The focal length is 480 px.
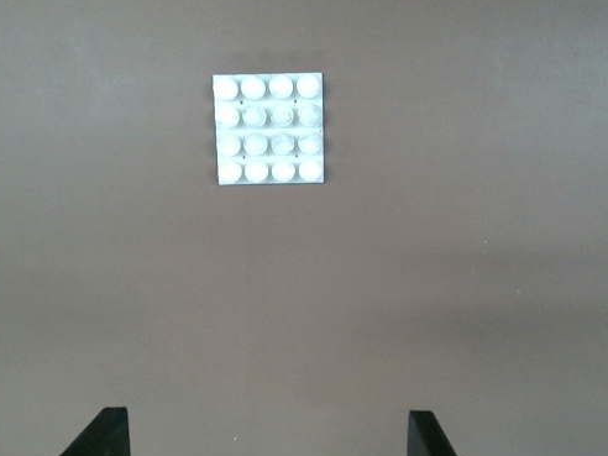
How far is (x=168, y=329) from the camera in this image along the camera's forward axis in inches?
24.45

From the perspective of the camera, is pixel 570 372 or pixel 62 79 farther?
pixel 570 372

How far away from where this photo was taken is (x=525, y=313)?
0.612 m

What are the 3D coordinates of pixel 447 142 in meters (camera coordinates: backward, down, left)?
(-0.577, -0.102, -0.173)

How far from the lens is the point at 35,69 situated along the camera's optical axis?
0.567 metres

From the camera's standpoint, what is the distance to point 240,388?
2.084ft

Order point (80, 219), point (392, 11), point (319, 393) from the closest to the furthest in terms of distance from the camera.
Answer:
point (392, 11) < point (80, 219) < point (319, 393)

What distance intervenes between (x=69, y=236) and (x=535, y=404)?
0.652 meters

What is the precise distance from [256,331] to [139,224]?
0.202 meters

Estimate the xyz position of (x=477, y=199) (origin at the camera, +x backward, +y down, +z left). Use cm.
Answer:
(-58.8, -3.5, -21.3)

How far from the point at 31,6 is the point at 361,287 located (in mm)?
511

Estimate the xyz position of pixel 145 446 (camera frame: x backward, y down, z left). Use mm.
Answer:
(-652, 305, 222)

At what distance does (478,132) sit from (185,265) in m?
0.394

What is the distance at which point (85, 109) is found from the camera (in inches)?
22.60

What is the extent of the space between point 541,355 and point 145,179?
55.9cm

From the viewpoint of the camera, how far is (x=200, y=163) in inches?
23.01

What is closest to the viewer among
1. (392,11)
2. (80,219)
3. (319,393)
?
(392,11)

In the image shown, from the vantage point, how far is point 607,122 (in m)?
0.570

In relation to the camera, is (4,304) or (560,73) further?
(4,304)

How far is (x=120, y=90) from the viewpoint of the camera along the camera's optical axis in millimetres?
570

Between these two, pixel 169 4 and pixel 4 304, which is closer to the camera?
pixel 169 4

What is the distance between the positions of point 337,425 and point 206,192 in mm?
360

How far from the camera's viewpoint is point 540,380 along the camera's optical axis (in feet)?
2.061
